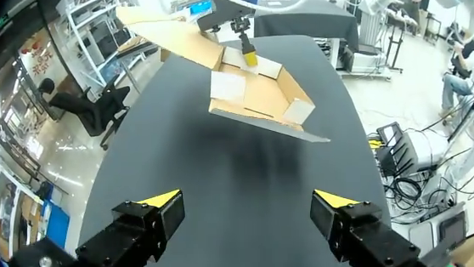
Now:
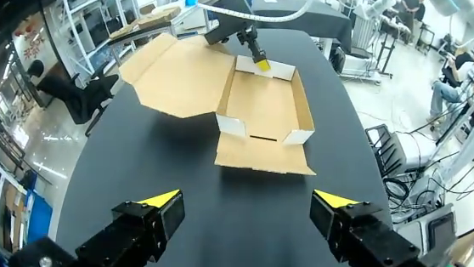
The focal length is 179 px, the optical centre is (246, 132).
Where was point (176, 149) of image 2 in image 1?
[187, 168]
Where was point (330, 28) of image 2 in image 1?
[336, 27]
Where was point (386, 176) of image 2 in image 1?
[399, 176]
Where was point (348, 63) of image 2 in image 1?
[357, 61]
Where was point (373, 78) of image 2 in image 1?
[383, 74]
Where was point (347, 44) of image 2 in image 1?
[355, 42]
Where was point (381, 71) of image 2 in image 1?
[391, 67]
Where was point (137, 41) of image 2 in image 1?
[146, 52]
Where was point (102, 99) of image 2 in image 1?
[115, 110]
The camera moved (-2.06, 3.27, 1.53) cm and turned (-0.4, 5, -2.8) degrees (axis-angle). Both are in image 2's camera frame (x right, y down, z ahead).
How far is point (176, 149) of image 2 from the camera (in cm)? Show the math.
In image 1: (187, 168)
Lens distortion: too large to triangulate
Depth by eye ≈ 32.8 cm
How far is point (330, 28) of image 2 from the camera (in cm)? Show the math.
In image 1: (336, 27)
Lens distortion: too large to triangulate
Depth by eye ≈ 101.8 cm
